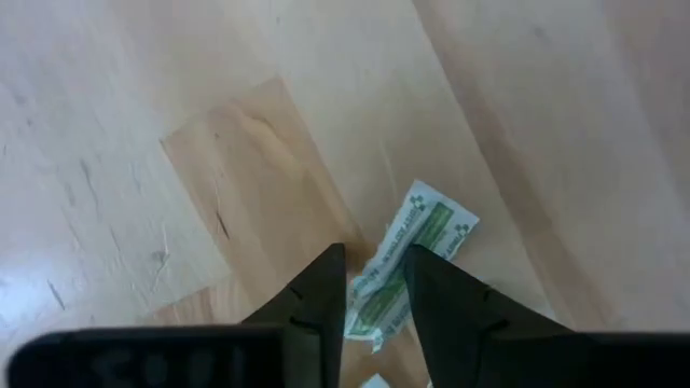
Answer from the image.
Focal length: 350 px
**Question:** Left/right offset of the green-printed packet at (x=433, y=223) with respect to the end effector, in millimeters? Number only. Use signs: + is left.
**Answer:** -14

